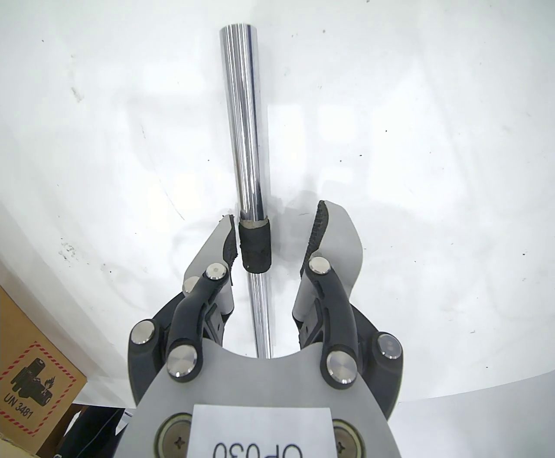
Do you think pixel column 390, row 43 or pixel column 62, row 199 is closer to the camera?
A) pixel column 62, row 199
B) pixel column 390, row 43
B) pixel column 390, row 43

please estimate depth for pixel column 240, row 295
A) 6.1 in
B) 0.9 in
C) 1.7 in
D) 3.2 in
A) 6.1 in

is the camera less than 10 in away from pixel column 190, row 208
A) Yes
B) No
A) Yes

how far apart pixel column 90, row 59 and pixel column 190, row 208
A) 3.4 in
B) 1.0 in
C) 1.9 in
A) 3.4 in

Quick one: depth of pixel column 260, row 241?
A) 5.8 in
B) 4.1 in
B) 4.1 in

